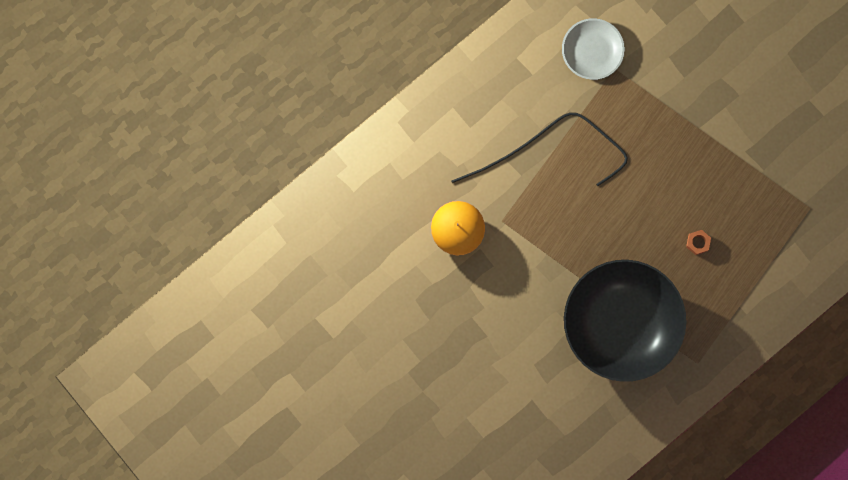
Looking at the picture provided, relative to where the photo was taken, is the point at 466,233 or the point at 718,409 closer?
the point at 466,233

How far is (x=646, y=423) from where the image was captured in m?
2.639

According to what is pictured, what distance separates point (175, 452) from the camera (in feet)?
8.708

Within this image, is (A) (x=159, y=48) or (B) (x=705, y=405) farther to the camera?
(A) (x=159, y=48)

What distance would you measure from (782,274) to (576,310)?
0.314 metres

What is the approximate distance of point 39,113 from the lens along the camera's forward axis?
3.682 meters

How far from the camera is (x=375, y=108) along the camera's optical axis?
3.662m

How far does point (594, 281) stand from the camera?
2638 millimetres

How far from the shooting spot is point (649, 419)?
2639 millimetres

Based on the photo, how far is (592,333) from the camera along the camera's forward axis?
2.650 metres

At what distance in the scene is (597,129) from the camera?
2.689 metres

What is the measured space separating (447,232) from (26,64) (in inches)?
56.14

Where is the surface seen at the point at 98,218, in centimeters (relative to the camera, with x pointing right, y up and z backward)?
(-66.5, 4.4, -365.1)

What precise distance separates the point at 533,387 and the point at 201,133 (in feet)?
4.160

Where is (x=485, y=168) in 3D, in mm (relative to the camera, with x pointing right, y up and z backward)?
(93, 108, -2687)

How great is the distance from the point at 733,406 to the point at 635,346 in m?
0.983
